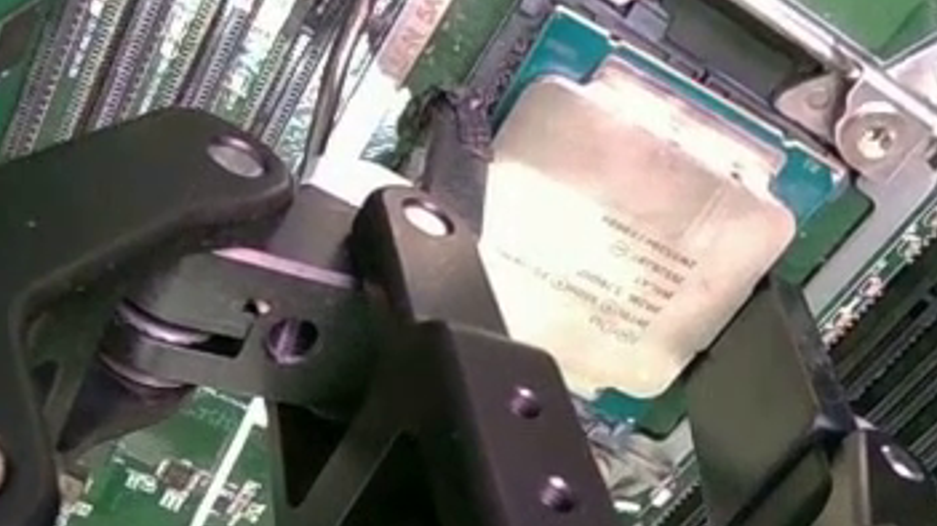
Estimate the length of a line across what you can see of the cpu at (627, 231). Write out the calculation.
Physical size ≈ 4.3 cm
Edge pixels: (491, 153), (743, 298)
Size in the image = √((743 − 491)² + (298 − 153)²) = 291 px
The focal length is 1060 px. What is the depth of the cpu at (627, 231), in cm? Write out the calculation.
Distance from the camera = focal length × physical size ÷ size in the image = 1060 × 4.3 ÷ 291 = 15.7 cm
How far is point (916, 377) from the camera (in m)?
0.167
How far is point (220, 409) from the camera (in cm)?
17.8
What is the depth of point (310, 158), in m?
0.149
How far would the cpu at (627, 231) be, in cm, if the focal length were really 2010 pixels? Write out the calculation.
Distance from the camera = focal length × physical size ÷ size in the image = 2010 × 4.3 ÷ 291 = 29.7 cm
